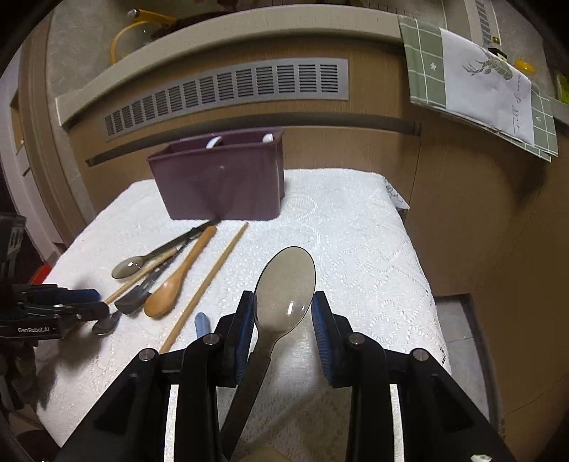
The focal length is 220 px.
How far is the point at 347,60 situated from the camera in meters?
0.267

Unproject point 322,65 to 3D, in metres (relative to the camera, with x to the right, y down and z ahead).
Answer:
(0.067, -0.301, 0.280)

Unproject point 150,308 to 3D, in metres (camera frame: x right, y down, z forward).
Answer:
(-0.128, 0.065, 0.176)

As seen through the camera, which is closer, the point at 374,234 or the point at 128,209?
the point at 374,234

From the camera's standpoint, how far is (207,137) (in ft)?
0.953

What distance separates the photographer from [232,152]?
22.9 cm

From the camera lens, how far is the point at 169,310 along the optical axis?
0.589ft

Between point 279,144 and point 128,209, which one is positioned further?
point 128,209

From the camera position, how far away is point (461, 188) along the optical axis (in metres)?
0.370

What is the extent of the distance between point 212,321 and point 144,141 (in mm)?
464

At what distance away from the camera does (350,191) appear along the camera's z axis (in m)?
0.334

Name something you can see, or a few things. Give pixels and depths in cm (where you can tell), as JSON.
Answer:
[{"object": "grey plastic spoon", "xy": [285, 284], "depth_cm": 13.2}, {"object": "grey vent", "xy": [228, 92], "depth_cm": 32.8}, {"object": "white cloth", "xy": [356, 242], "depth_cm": 23.9}, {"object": "green checked towel", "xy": [476, 89]}]

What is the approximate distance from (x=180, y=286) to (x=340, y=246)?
0.583 feet

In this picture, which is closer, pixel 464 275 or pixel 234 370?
pixel 234 370

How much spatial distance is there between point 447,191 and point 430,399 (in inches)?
19.66

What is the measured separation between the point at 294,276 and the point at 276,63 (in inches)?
14.33

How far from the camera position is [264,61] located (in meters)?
0.286

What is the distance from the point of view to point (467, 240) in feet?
1.476
